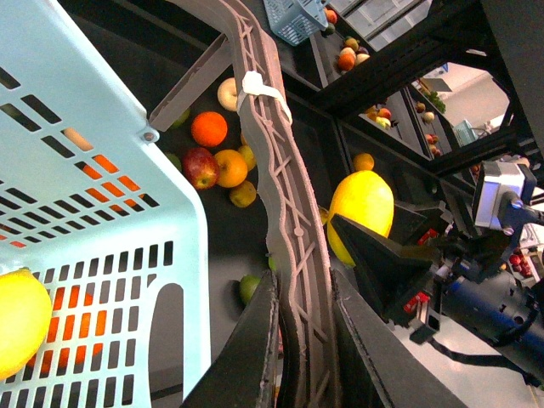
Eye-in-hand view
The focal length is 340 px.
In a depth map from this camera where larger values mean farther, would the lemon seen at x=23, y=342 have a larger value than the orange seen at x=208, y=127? no
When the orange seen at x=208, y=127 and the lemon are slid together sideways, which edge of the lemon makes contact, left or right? right
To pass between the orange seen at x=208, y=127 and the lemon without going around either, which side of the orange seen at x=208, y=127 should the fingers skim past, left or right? left
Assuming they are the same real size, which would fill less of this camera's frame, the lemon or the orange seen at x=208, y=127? the orange
